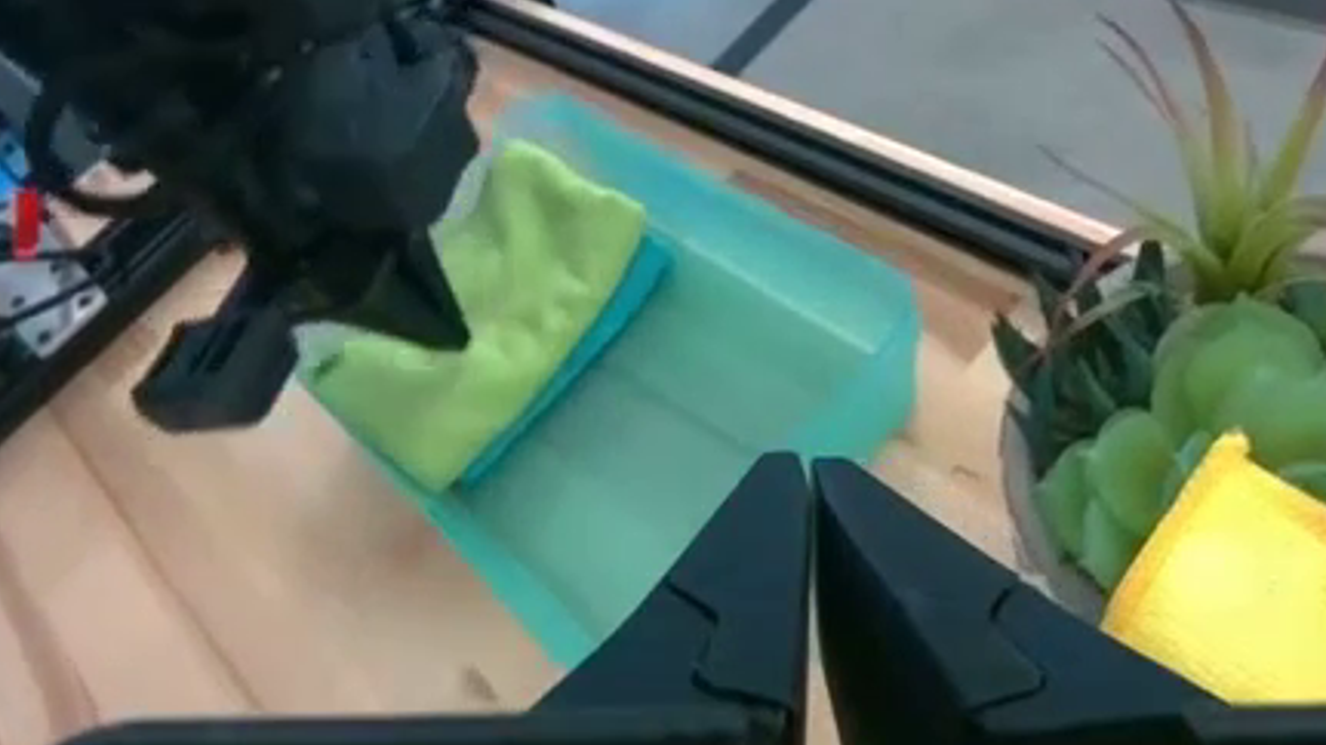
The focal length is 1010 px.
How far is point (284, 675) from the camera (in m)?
0.440
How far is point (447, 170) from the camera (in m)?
0.335
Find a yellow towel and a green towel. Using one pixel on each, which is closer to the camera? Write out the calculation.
Yellow towel: at (1275, 604), depth: about 19.3 cm
Green towel: at (536, 253), depth: about 47.3 cm
Compare the depths: 19.3 < 47.3
Answer: yellow towel
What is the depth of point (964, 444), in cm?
40.5
